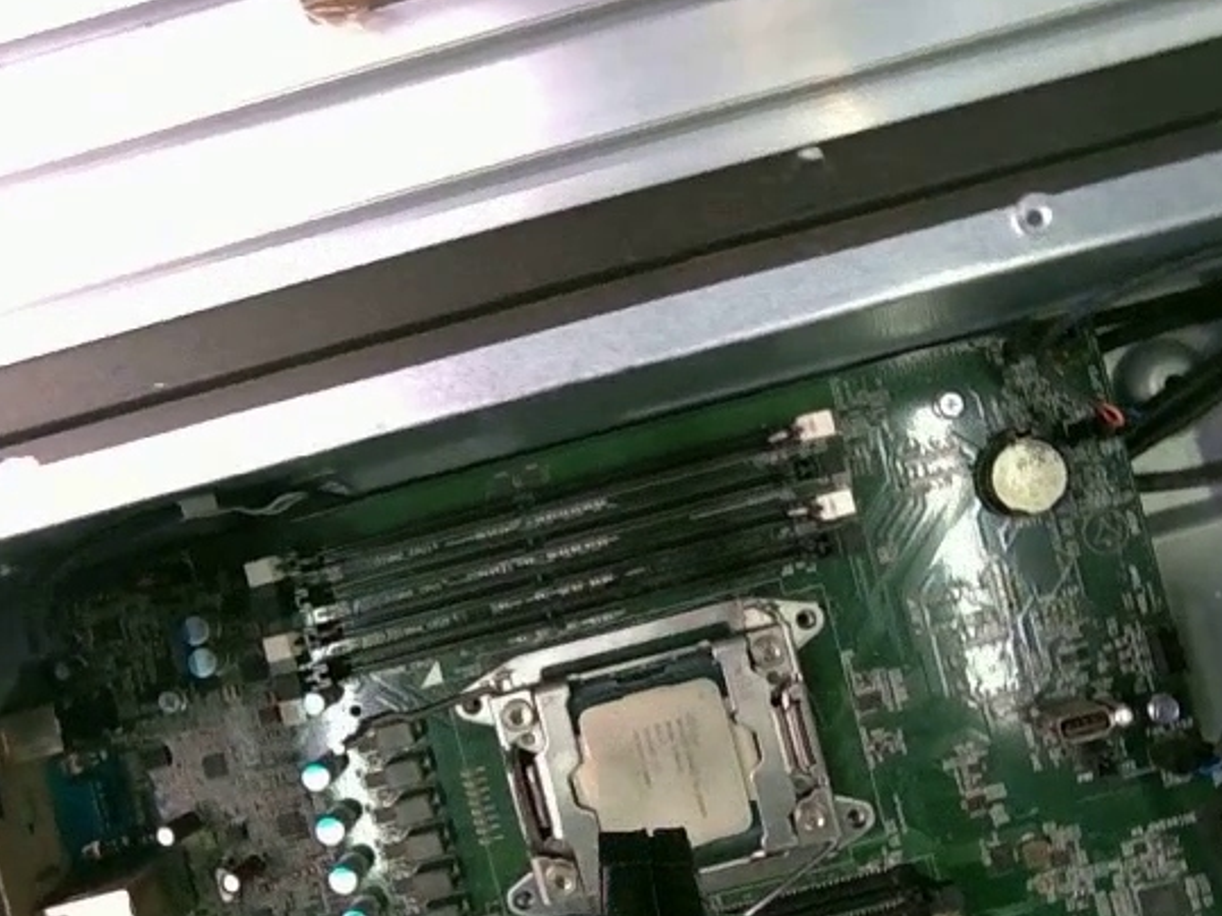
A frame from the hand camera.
- camera-to-cpu seen at (x=665, y=760) distance: 24cm
- distance from camera to the coin battery seen at (x=1023, y=472): 24cm
